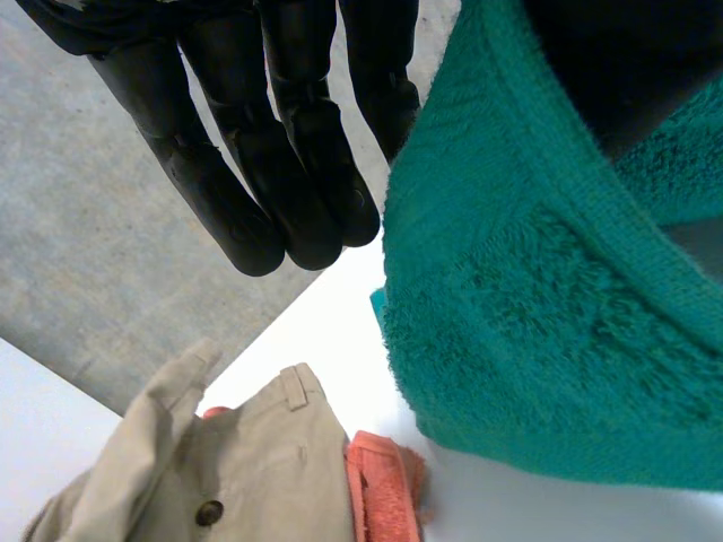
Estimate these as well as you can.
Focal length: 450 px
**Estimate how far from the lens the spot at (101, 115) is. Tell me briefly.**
Around 512mm.

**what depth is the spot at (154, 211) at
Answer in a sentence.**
I'd estimate 553mm.

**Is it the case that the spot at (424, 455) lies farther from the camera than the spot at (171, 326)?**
No.

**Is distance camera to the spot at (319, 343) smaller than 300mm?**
No.

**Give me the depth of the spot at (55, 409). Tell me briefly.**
507mm from the camera.

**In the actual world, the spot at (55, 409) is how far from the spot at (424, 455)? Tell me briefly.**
Straight line: 469mm.

